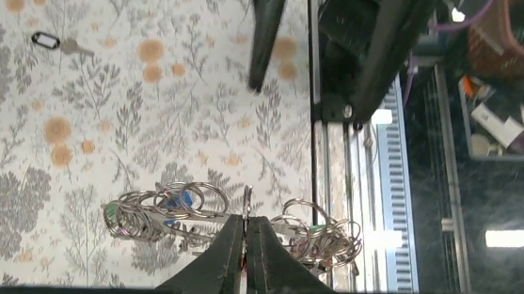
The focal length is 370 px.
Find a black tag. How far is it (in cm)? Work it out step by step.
Pixel: (48, 40)
Edges: (32, 35), (60, 45)
Size in pixels = sqrt((60 - 32)^2 + (45 - 35)^2) = 30 px
Actual size ≈ 4.8 cm
Distance from the camera = focal length * actual size / size in pixels = 370 * 4.8 / 30 = 59.2 cm
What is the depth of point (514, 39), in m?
0.567
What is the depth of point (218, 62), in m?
0.554
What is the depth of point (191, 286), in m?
0.077
